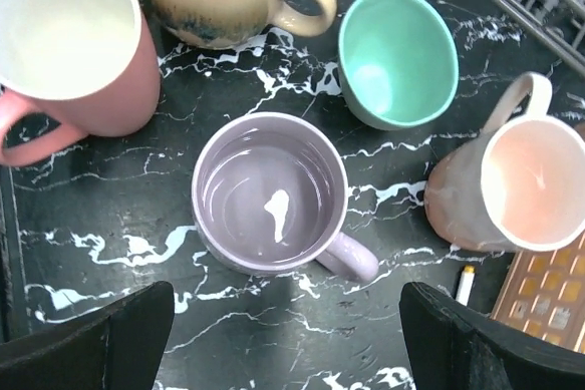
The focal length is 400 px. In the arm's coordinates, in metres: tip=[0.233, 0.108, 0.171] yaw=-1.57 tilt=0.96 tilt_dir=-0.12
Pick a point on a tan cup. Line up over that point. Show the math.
Tan cup: pixel (516, 189)
Spot straight below the gripper: (255, 280)
Offset right in the picture ≈ 0.183 m
Offset up in the picture ≈ 0.067 m
Picture right, in the arm's axes = (cos(yaw), sin(yaw)) = (cos(-1.57), sin(-1.57)) = (0.001, -1.000)
Picture up, in the arm's axes = (-sin(yaw), cos(yaw)) = (1.000, 0.001)
Move = offset right * picture right + offset up * picture up = 0.183 * (0.001, -1.000) + 0.067 * (1.000, 0.001) = (0.067, -0.183) m
New position = tip + move = (0.233, 0.108) + (0.067, -0.183) = (0.300, -0.075) m
Distance to move = sqrt(0.067^2 + (-0.183)^2) = 0.195 m
Lined up before the move (within 0.02 m)? 0.195 >= 0.02, so no
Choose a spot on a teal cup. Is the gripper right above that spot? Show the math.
Teal cup: pixel (398, 54)
Spot straight below the gripper: (255, 280)
Offset right in the picture ≈ 0.106 m
Offset up in the picture ≈ 0.176 m
Picture right, in the arm's axes = (cos(yaw), sin(yaw)) = (cos(-1.57), sin(-1.57)) = (0.001, -1.000)
Picture up, in the arm's axes = (-sin(yaw), cos(yaw)) = (1.000, 0.001)
Move = offset right * picture right + offset up * picture up = 0.106 * (0.001, -1.000) + 0.176 * (1.000, 0.001) = (0.176, -0.106) m
New position = tip + move = (0.233, 0.108) + (0.176, -0.106) = (0.409, 0.002) m
Distance to move = sqrt(0.176^2 + (-0.106)^2) = 0.205 m
Lined up (within 0.02 m)? 0.205 >= 0.02, so no
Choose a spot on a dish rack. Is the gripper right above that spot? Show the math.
Dish rack: pixel (581, 30)
Spot straight below the gripper: (255, 280)
Offset right in the picture ≈ 0.293 m
Offset up in the picture ≈ 0.229 m
Picture right, in the arm's axes = (cos(yaw), sin(yaw)) = (cos(-1.57), sin(-1.57)) = (0.001, -1.000)
Picture up, in the arm's axes = (-sin(yaw), cos(yaw)) = (1.000, 0.001)
Move = offset right * picture right + offset up * picture up = 0.293 * (0.001, -1.000) + 0.229 * (1.000, 0.001) = (0.229, -0.293) m
New position = tip + move = (0.233, 0.108) + (0.229, -0.293) = (0.462, -0.185) m
Distance to move = sqrt(0.229^2 + (-0.293)^2) = 0.372 m
Lined up (within 0.02 m)? 0.372 >= 0.02, so no
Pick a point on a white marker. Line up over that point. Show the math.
White marker: pixel (467, 275)
Spot straight below the gripper: (255, 280)
Offset right in the picture ≈ 0.174 m
Offset up in the picture ≈ 0.004 m
Picture right, in the arm's axes = (cos(yaw), sin(yaw)) = (cos(-1.57), sin(-1.57)) = (0.001, -1.000)
Picture up, in the arm's axes = (-sin(yaw), cos(yaw)) = (1.000, 0.001)
Move = offset right * picture right + offset up * picture up = 0.174 * (0.001, -1.000) + 0.004 * (1.000, 0.001) = (0.004, -0.174) m
New position = tip + move = (0.233, 0.108) + (0.004, -0.174) = (0.237, -0.066) m
Distance to move = sqrt(0.004^2 + (-0.174)^2) = 0.174 m
Lined up before the move (within 0.02 m)? 0.174 >= 0.02, so no
